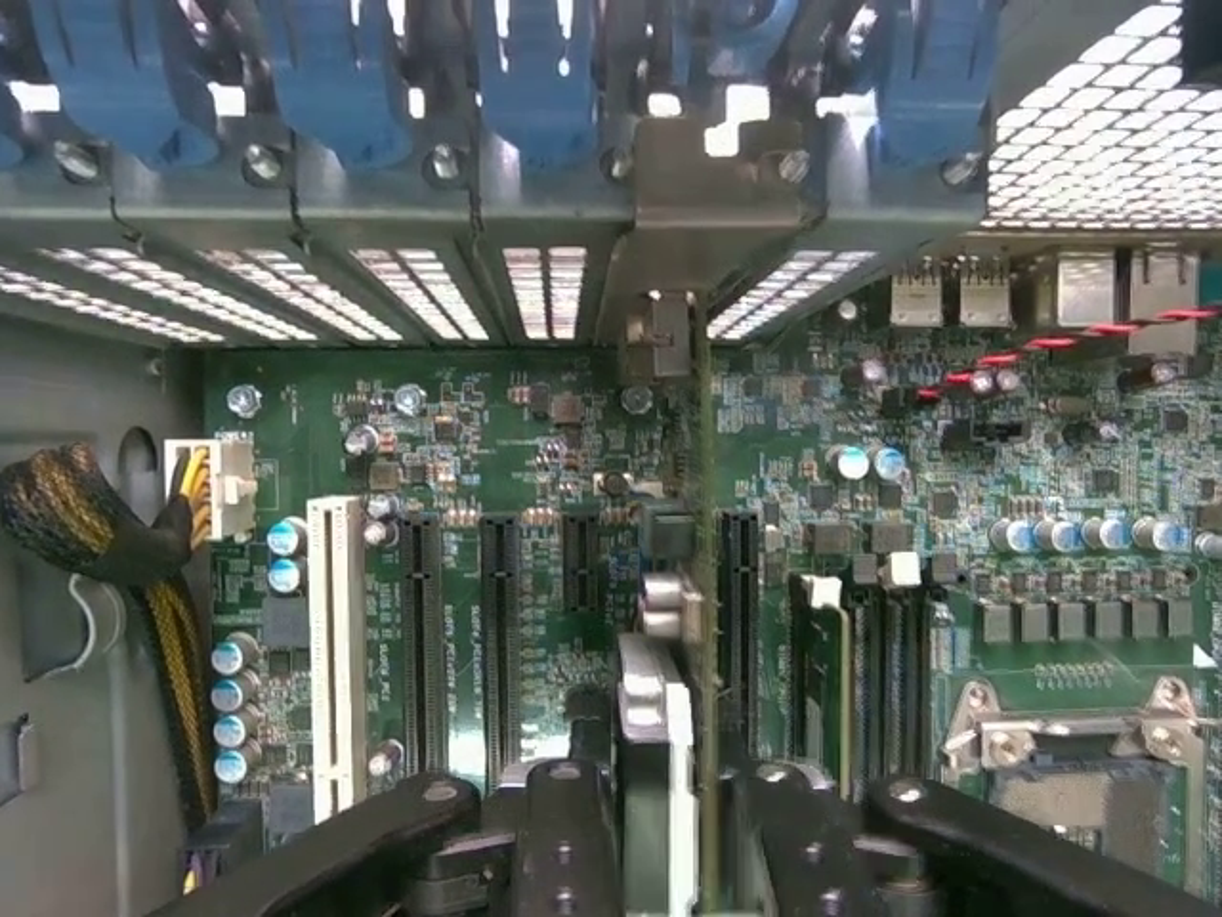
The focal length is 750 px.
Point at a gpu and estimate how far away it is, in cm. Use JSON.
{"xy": [663, 614], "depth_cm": 14.3}
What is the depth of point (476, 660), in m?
0.196
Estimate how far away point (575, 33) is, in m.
0.072
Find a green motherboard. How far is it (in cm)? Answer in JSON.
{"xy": [533, 440], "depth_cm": 19.6}
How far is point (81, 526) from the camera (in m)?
0.125
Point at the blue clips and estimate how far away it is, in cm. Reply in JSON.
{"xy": [533, 94], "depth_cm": 7.6}
